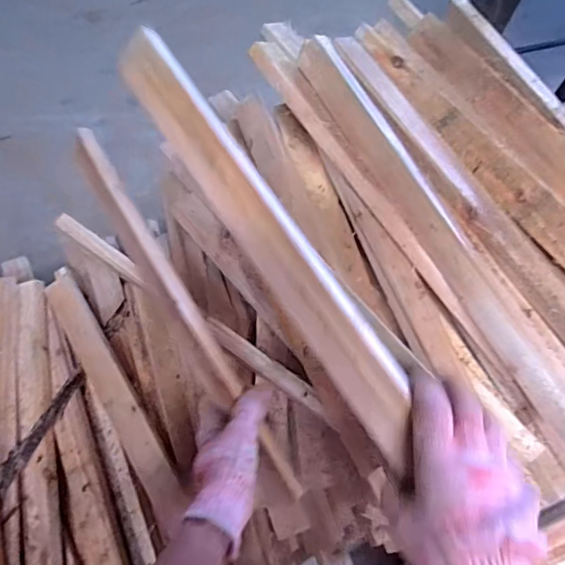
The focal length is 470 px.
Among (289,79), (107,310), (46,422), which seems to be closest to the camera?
(289,79)

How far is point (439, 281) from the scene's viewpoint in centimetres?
50.8

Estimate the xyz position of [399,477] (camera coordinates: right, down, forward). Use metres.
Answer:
(0.086, 0.144, 0.343)

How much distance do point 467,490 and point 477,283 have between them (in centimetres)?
24.3

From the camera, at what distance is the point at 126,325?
0.73 meters

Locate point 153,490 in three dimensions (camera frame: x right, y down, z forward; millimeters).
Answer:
(-168, 271, 606)

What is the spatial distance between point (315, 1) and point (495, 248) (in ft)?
6.36

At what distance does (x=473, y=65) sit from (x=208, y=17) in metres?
1.66

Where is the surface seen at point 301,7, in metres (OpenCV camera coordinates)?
(0.082, -1.190, 2.013)

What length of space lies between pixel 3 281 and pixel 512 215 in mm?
724

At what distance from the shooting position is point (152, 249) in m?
0.54

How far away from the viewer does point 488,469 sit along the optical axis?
304mm

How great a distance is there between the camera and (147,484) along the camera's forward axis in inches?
23.99

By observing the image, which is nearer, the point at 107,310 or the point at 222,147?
the point at 222,147

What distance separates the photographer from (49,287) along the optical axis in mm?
720

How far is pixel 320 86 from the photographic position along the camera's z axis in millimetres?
558

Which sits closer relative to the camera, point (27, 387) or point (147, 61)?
point (147, 61)

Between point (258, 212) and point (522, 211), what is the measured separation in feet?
0.97

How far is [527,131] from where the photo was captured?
0.53 m

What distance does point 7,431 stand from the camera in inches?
25.16

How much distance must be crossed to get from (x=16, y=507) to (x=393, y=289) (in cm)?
56.1

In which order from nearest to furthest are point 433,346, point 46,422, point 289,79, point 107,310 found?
point 433,346, point 289,79, point 46,422, point 107,310

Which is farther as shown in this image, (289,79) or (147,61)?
(289,79)
